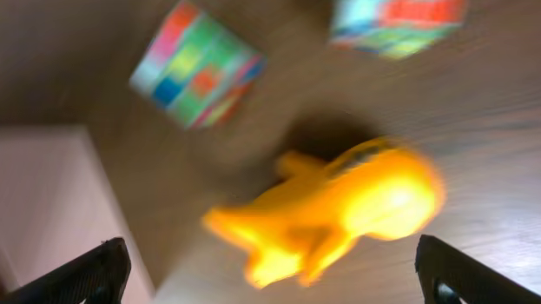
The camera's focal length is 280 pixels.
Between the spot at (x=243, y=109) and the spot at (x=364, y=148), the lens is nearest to the spot at (x=364, y=148).
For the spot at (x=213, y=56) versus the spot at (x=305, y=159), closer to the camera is the spot at (x=213, y=56).
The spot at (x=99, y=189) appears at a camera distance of 27.5 centimetres.
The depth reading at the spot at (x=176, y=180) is 26.4 centimetres.
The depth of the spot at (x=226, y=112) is 23.8 centimetres.
